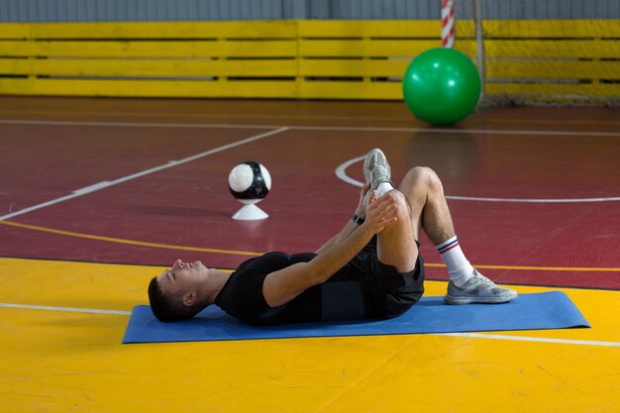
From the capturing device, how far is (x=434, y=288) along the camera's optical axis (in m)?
6.25

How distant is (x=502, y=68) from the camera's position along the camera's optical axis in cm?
1593

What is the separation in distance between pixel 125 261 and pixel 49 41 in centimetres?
1324

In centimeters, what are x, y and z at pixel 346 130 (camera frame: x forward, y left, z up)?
(1366, -48, 102)

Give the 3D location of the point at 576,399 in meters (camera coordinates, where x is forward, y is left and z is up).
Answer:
(4.36, -1.14, -0.83)

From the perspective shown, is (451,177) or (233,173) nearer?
(233,173)

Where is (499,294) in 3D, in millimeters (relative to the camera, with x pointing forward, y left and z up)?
(5707, -1061, -493)

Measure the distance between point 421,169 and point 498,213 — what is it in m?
2.80

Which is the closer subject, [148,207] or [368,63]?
[148,207]

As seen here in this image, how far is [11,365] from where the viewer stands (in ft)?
16.6

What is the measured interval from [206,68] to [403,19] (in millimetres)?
3638

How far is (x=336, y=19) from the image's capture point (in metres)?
17.5

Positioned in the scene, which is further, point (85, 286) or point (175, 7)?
point (175, 7)

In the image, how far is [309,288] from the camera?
17.7 feet

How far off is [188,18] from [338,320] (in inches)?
543

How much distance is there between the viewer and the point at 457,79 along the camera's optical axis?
13086 millimetres

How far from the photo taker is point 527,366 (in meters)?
4.78

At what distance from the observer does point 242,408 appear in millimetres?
4383

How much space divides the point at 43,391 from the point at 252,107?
481 inches

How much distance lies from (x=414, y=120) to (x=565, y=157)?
12.2 ft

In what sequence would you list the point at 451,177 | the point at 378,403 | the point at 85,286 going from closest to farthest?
1. the point at 378,403
2. the point at 85,286
3. the point at 451,177

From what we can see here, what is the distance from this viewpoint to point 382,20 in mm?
16859

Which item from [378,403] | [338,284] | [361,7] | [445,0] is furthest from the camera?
[361,7]
